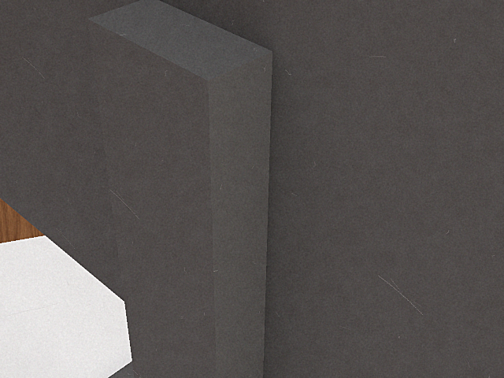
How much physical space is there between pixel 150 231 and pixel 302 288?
0.056m

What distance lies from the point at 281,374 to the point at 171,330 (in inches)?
1.84

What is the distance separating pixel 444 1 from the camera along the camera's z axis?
169 millimetres

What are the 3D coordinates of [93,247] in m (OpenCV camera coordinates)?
(-0.079, 0.029, 0.372)

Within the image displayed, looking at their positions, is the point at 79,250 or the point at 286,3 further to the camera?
the point at 79,250

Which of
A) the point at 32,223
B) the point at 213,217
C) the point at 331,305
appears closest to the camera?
the point at 213,217

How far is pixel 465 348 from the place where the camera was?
8.36 inches

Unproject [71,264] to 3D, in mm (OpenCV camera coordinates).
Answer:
(-133, 55, 553)

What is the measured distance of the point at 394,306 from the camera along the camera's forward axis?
22.6 cm

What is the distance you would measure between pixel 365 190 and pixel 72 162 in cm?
17.6

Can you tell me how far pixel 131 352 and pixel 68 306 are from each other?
210 mm

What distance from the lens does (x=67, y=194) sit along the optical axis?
367 mm

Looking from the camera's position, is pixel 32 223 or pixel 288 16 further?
pixel 32 223

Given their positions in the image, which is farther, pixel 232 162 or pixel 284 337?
pixel 284 337

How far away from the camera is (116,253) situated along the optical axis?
35.5cm

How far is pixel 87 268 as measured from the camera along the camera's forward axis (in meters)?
0.390

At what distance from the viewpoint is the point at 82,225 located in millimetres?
370

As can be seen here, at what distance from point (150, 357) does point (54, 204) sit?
11.3cm

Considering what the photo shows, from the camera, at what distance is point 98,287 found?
1.752 ft

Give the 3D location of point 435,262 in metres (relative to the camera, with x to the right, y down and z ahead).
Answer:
(0.051, 0.020, 0.206)

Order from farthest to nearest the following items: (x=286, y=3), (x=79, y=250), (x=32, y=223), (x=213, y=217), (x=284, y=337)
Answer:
(x=32, y=223), (x=79, y=250), (x=284, y=337), (x=213, y=217), (x=286, y=3)

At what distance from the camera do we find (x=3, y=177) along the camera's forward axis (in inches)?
16.57

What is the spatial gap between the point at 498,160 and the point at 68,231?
0.260 m
